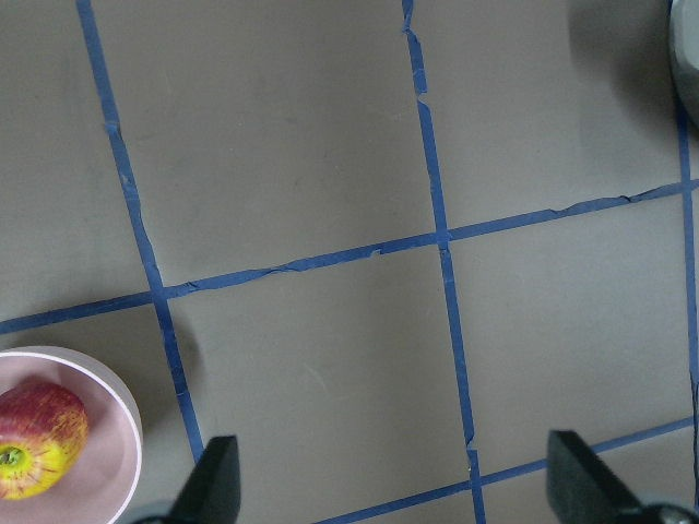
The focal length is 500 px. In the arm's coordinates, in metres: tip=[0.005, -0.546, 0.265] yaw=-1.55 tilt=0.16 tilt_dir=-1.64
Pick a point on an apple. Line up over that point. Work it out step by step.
Apple: at (37, 438)
Going straight down, the gripper lands at: (316, 300)
Gap right in the picture: about -0.192 m
Gap up in the picture: about -0.073 m
Picture right, in the arm's axes = (cos(yaw), sin(yaw)) = (cos(-1.55), sin(-1.55)) = (0.021, -1.000)
Picture up, in the arm's axes = (-sin(yaw), cos(yaw)) = (1.000, 0.021)
Move = gap right * picture right + gap up * picture up = -0.192 * (0.021, -1.000) + (-0.073) * (1.000, 0.021) = (-0.077, 0.190) m
Goal = tip + move = (0.005, -0.546) + (-0.077, 0.190) = (-0.072, -0.356) m
Distance to move = sqrt((-0.077)^2 + 0.190^2) = 0.205 m
Lined up already (within 0.02 m)? 0.205 >= 0.02, so no
